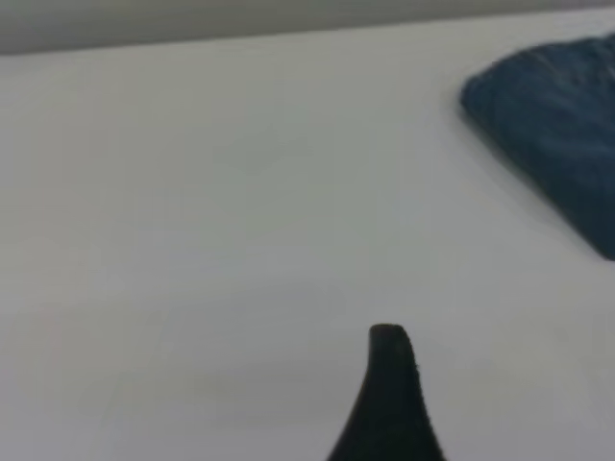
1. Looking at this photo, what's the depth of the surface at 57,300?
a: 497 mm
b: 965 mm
a
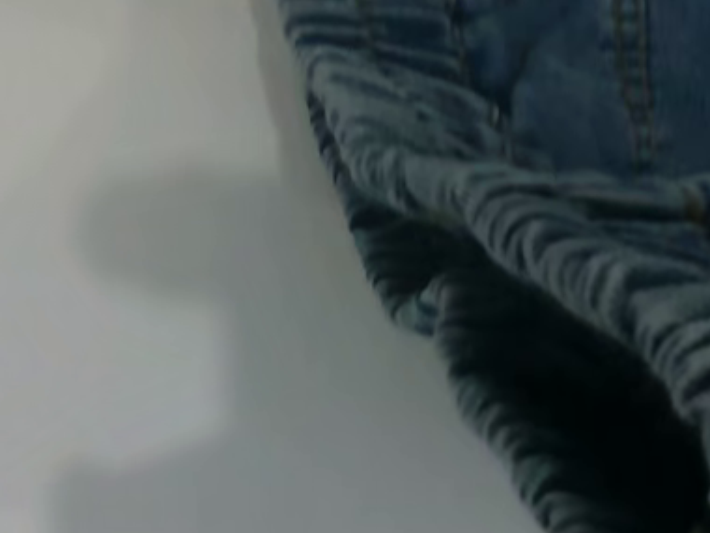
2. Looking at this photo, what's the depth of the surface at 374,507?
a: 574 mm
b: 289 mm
b
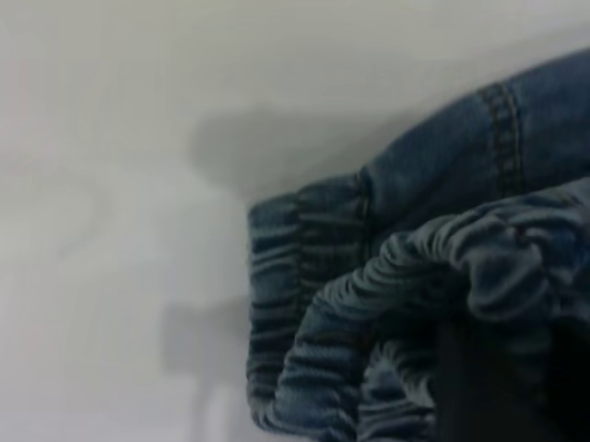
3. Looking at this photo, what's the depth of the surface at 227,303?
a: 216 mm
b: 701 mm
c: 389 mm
a
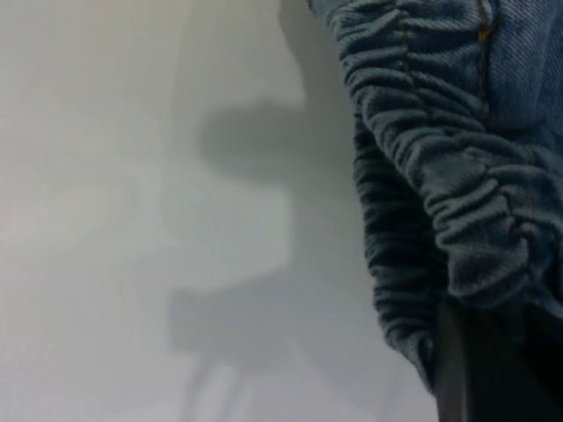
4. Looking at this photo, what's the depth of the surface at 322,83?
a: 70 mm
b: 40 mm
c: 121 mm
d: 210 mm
d
